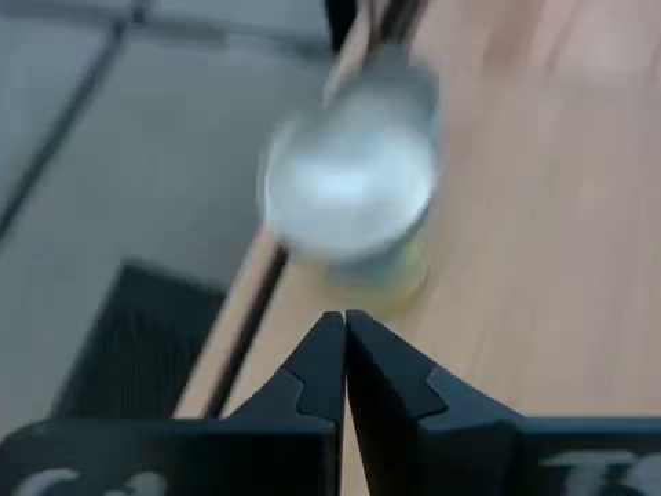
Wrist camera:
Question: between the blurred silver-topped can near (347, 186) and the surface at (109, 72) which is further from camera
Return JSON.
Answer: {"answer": "surface at (109, 72)"}

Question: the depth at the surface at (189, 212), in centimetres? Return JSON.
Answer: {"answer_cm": 131.3}

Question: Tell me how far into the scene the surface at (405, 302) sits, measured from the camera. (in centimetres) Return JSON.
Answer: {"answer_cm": 23.8}

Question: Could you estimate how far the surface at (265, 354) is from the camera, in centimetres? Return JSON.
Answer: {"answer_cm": 24.1}

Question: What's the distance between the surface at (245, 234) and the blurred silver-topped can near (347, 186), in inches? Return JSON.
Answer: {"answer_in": 44.1}

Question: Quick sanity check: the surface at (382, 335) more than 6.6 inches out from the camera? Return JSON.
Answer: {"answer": false}

